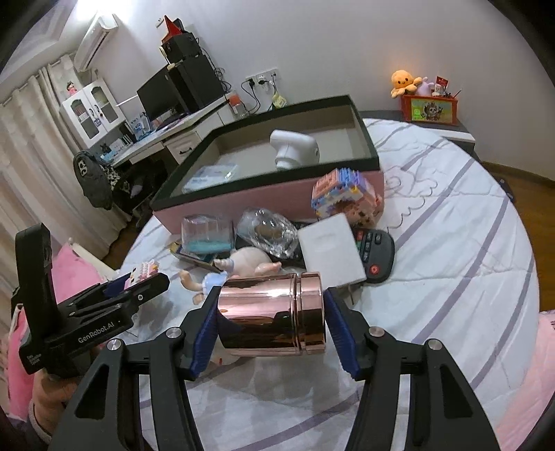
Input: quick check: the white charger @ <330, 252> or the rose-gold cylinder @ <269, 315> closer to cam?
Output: rose-gold cylinder
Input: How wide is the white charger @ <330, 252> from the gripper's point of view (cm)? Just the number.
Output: 3.7
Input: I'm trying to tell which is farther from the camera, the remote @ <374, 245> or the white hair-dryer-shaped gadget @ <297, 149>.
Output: white hair-dryer-shaped gadget
